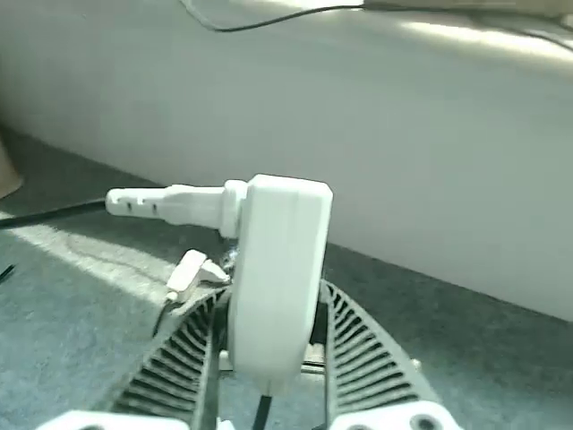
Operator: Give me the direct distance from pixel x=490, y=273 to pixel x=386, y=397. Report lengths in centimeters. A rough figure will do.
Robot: Somewhere around 38 centimeters.
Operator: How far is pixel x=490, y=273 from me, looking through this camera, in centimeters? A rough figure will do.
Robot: Somewhere near 41 centimeters.
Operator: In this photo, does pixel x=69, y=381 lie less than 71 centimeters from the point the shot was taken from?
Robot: Yes
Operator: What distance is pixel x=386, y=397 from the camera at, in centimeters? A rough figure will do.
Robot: It's 8 centimeters away.
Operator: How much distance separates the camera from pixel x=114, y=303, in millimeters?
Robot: Pixel x=114, y=303 sits about 418 millimeters away.
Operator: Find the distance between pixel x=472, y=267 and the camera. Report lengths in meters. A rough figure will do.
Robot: About 0.42 meters from the camera.
